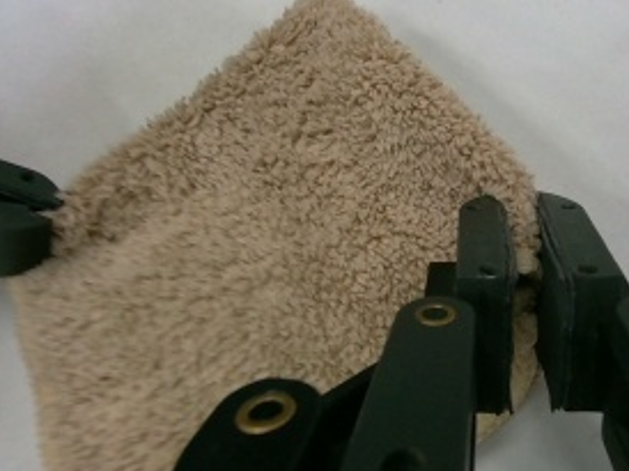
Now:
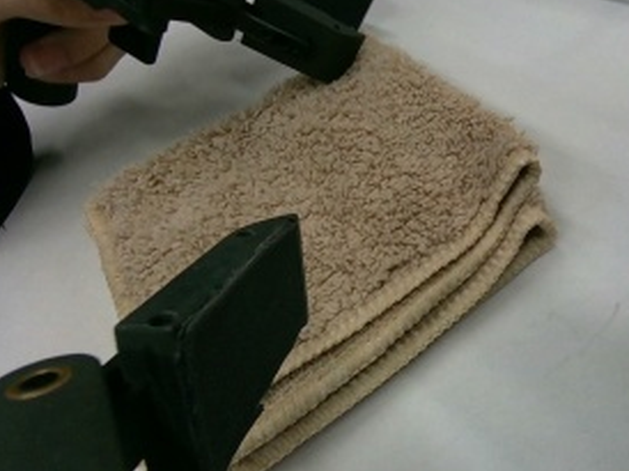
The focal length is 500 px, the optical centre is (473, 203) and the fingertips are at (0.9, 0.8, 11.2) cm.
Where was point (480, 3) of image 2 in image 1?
out of view
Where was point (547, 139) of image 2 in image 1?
[587, 179]
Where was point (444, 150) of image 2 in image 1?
[448, 203]
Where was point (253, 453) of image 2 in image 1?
out of view
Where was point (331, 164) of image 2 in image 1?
[308, 213]
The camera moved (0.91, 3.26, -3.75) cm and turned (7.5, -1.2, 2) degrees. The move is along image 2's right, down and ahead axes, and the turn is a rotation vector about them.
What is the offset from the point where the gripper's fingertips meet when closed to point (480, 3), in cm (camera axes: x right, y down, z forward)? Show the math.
Same point in image 1: out of view, so can't triangulate
Estimated depth ≈ 23.6 cm
Right of the camera = (x - centre x) * depth / focal length = (480 - 473) * 23.6 / 500 = 0.3 cm
Down from the camera = (y - centre y) * depth / focal length = (3 - 203) * 23.6 / 500 = -9.4 cm
From the fingertips = (right, down, depth) - fingertips = (0.3, -9.4, 23.6) - (0.9, 0.8, 11.2) = (-0.6, -10.2, 12.4) cm
Between the fingers? no
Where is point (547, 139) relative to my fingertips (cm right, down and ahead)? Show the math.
Same point in image 1: (587, 179)
Lens distortion: small
Corrected for the turn = (587, 179) rotated by (-7.5, 1.2, -2) degrees = (599, 240)
Shift in y = 240 - 139 = 101 px
Pixels from centre = 240 - 203 = 37 px
Depth = (focal length * move down - pixels from centre * move ahead) / shift = (500 * 3.26 - 37 * (-3.75)) / 101 = (1630 - (-138.75)) / 101 = 1768.75 / 101 = 17.5 cm
Right of the camera = (x - centre x) * depth / focal length = (547 - 473) * 17.5 / 500 = 2.6 cm
Down from the camera = (y - centre y) * depth / focal length = (139 - 203) * 17.5 / 500 = -2.2 cm
From the fingertips = (right, down, depth) - fingertips = (2.6, -2.2, 17.5) - (0.9, 0.8, 11.2) = (1.7, -3.0, 6.3) cm
Between the fingers? no
